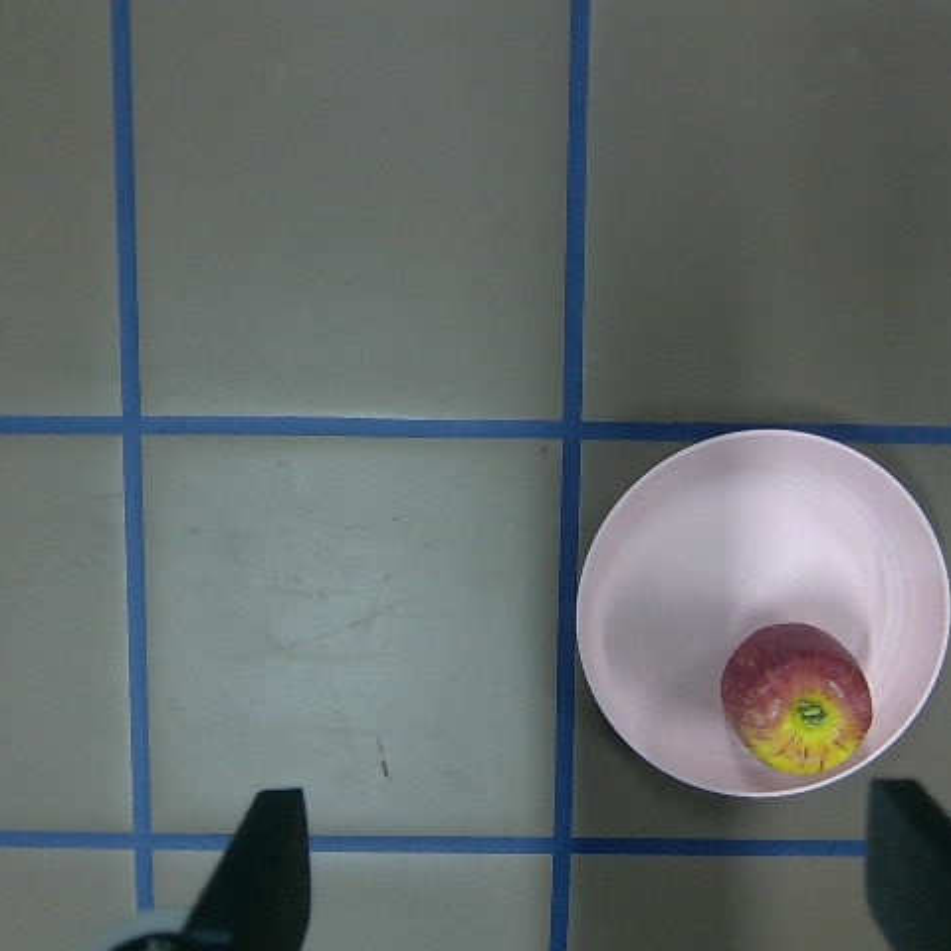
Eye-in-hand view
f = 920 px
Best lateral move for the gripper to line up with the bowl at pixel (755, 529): right.
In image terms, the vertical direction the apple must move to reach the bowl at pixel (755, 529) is up.
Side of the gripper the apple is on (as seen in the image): right
